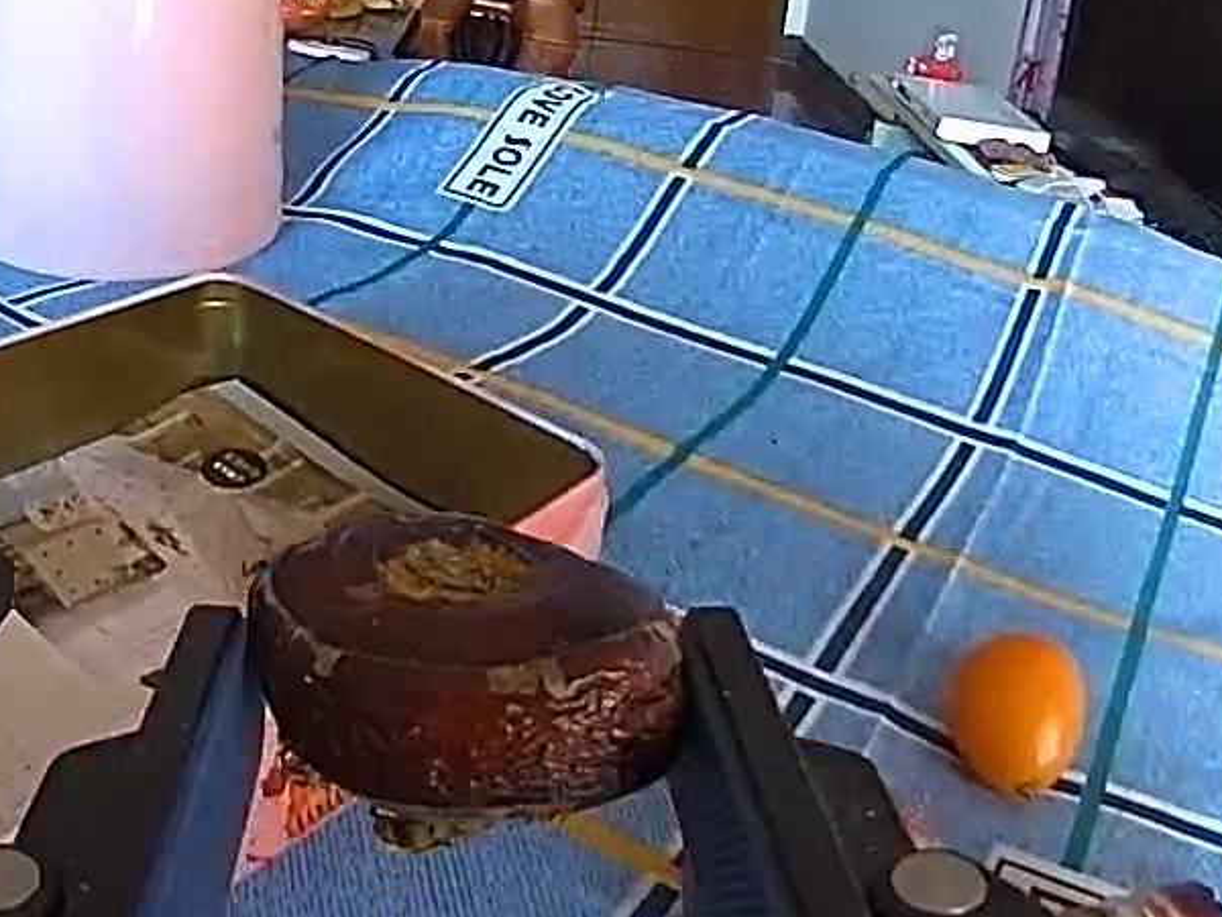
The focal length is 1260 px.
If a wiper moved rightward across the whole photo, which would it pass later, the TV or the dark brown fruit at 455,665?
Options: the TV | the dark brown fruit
the TV
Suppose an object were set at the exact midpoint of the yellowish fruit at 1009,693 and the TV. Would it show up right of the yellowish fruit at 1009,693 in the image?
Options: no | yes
yes
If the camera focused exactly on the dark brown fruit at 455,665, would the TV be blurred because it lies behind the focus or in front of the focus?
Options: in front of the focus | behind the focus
behind the focus
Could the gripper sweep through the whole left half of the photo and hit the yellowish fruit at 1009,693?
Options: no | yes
no
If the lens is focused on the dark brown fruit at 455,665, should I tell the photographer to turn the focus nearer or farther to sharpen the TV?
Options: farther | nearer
farther
